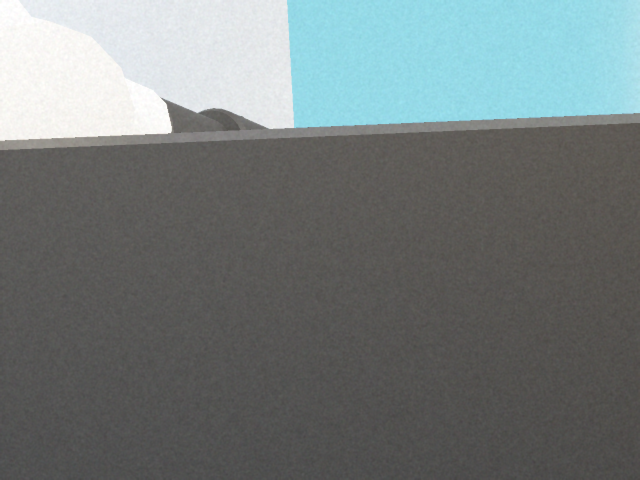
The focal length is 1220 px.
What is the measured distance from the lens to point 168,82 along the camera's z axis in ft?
18.857

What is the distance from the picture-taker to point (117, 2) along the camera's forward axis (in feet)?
17.781

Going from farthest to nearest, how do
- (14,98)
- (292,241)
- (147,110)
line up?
(147,110) → (14,98) → (292,241)

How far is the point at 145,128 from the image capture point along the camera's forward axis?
0.590 metres

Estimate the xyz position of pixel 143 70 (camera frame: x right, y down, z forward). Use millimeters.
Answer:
(-811, -779, 5604)

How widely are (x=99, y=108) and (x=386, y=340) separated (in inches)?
6.63

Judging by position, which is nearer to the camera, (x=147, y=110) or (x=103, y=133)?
(x=103, y=133)

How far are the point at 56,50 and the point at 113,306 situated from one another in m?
0.120

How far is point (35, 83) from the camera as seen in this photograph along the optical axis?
527 millimetres

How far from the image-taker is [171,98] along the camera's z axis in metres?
5.778

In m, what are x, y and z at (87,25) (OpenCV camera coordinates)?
(-1.009, -0.931, 5.293)

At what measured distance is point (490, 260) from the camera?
0.477 metres

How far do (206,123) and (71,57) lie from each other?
0.375ft

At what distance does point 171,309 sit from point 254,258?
0.131 ft

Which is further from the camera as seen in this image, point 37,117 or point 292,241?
point 37,117

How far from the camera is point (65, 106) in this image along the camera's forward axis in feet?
1.757

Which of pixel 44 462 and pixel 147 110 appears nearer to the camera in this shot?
pixel 44 462

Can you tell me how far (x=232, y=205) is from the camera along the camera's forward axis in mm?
474

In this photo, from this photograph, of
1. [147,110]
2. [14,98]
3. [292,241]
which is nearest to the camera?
[292,241]

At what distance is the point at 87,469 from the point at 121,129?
15.2cm

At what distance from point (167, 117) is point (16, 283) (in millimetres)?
149

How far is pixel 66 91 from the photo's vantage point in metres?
0.534

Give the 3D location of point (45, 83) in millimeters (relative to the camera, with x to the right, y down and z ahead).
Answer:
(-119, -68, 529)
